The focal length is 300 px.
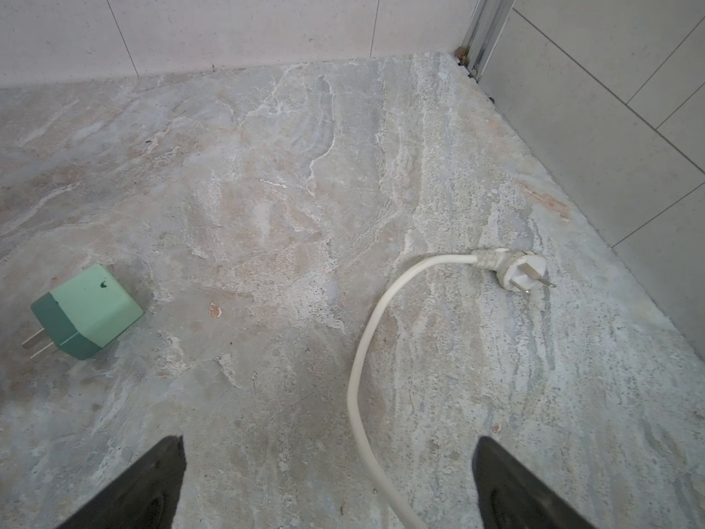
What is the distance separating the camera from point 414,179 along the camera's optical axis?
1.002 feet

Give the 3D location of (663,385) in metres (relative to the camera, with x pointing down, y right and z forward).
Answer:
(0.080, 0.217, 0.230)

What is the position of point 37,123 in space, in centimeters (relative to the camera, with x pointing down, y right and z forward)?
(-13.4, -31.9, 27.6)

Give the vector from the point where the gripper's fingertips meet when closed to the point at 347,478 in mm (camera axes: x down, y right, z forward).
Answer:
(60, 8, 76)

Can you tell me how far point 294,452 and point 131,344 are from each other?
0.421ft

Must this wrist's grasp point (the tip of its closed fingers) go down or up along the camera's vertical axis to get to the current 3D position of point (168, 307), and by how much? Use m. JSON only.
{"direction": "up", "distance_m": 0.028}

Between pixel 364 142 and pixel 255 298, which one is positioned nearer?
pixel 255 298

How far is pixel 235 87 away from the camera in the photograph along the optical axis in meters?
0.347

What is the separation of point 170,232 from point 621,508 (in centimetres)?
35.0

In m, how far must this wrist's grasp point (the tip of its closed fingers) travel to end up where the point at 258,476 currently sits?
0.099

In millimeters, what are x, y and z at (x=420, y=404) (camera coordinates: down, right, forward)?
(86, 43, 195)

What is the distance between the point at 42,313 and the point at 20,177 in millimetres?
168

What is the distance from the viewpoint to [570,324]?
0.803 feet

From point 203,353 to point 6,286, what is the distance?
15.7 cm

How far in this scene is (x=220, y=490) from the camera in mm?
152

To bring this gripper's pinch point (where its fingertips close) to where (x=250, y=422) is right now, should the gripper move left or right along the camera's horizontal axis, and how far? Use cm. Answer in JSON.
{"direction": "left", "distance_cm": 5.2}

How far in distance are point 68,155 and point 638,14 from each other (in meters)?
0.543

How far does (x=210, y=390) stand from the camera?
17.7 cm

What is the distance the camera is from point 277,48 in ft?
1.308

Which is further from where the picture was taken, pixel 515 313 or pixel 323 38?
pixel 323 38

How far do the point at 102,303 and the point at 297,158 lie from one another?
0.665 ft

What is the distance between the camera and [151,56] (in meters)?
0.354

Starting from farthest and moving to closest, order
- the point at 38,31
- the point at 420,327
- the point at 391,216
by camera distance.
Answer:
the point at 38,31 → the point at 391,216 → the point at 420,327

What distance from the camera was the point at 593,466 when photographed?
7.60 inches

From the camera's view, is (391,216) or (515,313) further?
(391,216)

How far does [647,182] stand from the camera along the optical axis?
327mm

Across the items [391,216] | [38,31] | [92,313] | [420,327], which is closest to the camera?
[92,313]
